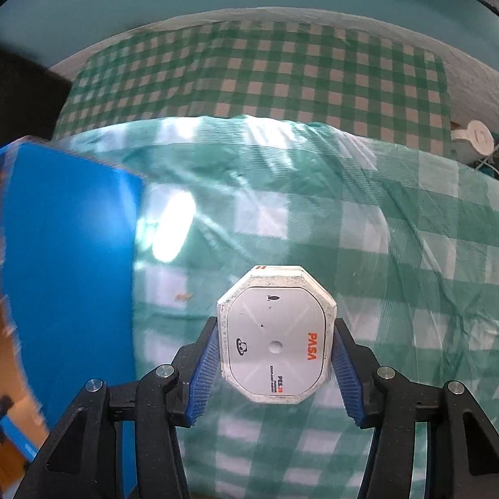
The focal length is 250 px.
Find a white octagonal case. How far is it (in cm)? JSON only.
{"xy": [277, 316], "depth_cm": 10.7}
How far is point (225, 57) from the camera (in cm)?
44.2
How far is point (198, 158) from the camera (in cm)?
15.5
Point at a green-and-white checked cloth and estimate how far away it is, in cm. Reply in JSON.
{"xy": [445, 269], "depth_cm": 14.7}
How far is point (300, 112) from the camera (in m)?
0.46
